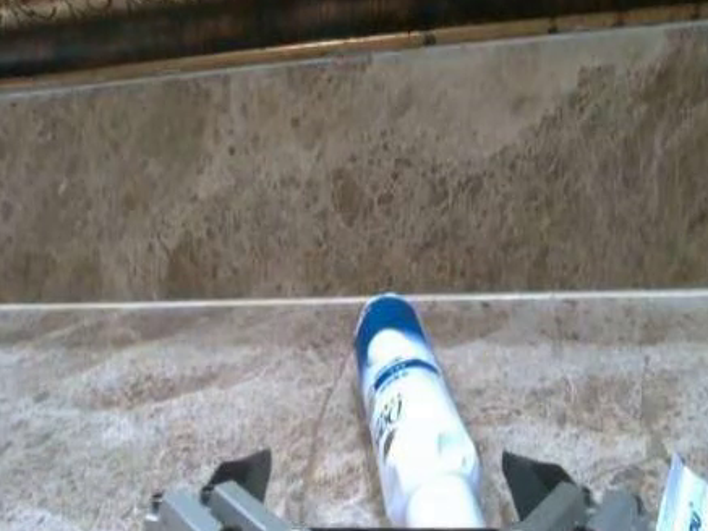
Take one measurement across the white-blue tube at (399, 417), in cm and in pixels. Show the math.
True size ≈ 3.9 cm
Opposite edges: (366, 425), (456, 405)
Size in the image = sqrt((456 - 366)^2 + (425 - 405)^2) = 92 px
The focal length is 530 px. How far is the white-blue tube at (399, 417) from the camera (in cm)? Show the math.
Distance = focal length * true size / size in the image = 530 * 3.9 / 92 = 22.5 cm
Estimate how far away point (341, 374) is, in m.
0.30
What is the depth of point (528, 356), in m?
0.29
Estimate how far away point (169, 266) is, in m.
0.38
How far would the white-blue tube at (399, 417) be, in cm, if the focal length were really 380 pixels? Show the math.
Distance = focal length * true size / size in the image = 380 * 3.9 / 92 = 16.1 cm
